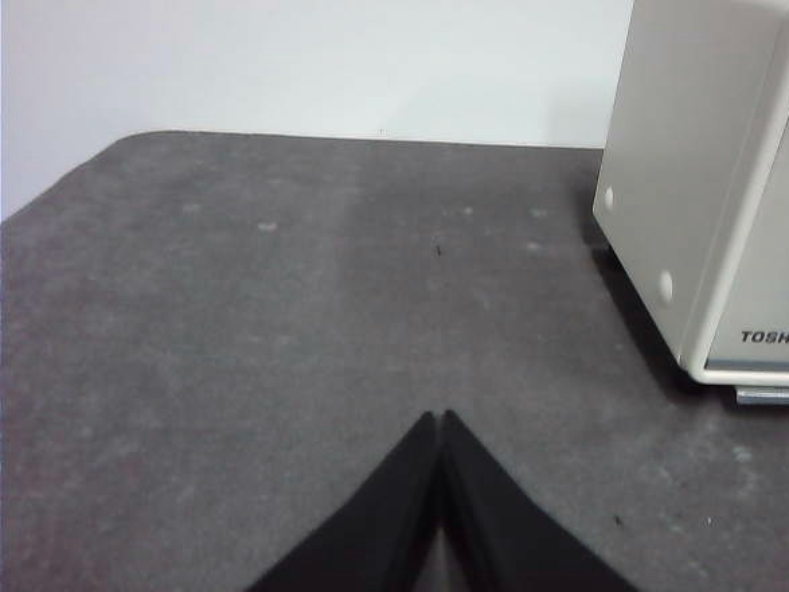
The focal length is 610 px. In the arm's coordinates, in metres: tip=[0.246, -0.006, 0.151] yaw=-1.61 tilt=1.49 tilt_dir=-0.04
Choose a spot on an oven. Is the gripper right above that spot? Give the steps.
Oven: pixel (719, 186)
Spot straight below the gripper: below the picture
Offset right in the picture ≈ 0.126 m
Offset up in the picture ≈ 0.175 m
Picture right, in the arm's axes = (cos(yaw), sin(yaw)) = (cos(-1.61), sin(-1.61)) = (-0.039, -0.999)
Picture up, in the arm's axes = (-sin(yaw), cos(yaw)) = (0.999, -0.039)
Move = offset right * picture right + offset up * picture up = 0.126 * (-0.039, -0.999) + 0.175 * (0.999, -0.039) = (0.170, -0.133) m
Target = tip + move = (0.246, -0.006) + (0.170, -0.133) = (0.416, -0.139) m
Length of the move = sqrt(0.170^2 + (-0.133)^2) = 0.216 m
Lined up (within 0.02 m)? 0.216 >= 0.02, so no
